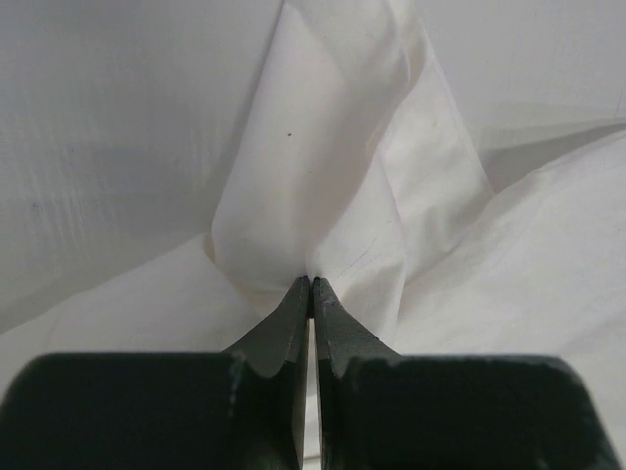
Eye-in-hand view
> The t-shirt @ <323, 147> is further than the spot at pixel <159, 59> by how much? (in cm) Format: JSON
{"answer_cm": 2.5}
> camera distance: the spot at pixel <201, 90> less than the spot at pixel <156, 341>? Format: JSON
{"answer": true}
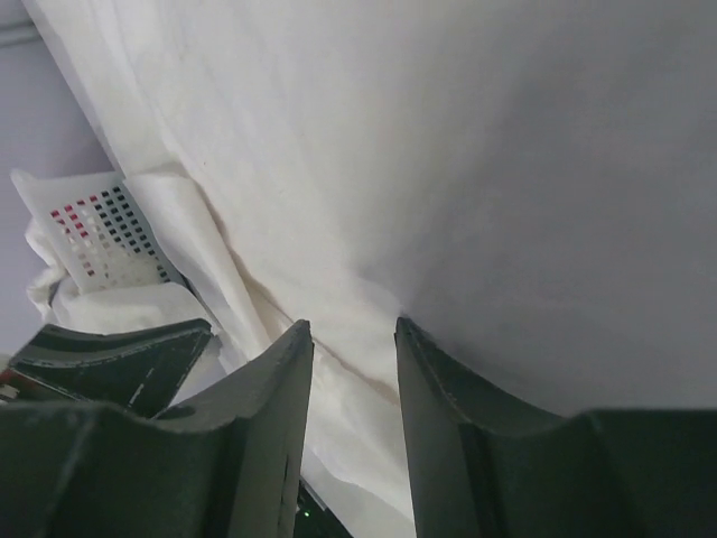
> camera distance: the cloth @ <504, 169> less than the spot at pixel <326, 68>? Format: JSON
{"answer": true}
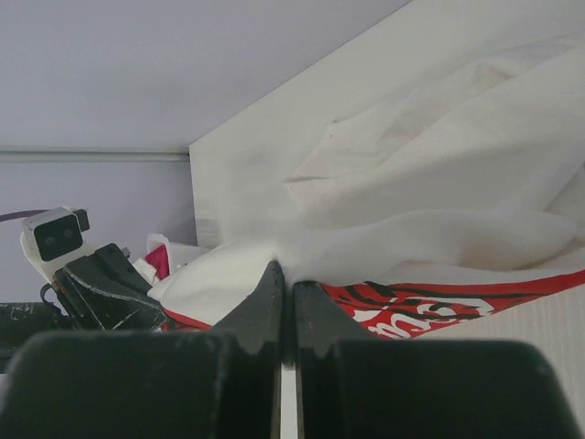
> camera distance: the cloth @ <440, 183> less than the spot at pixel <364, 237>? Format: JSON
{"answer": false}
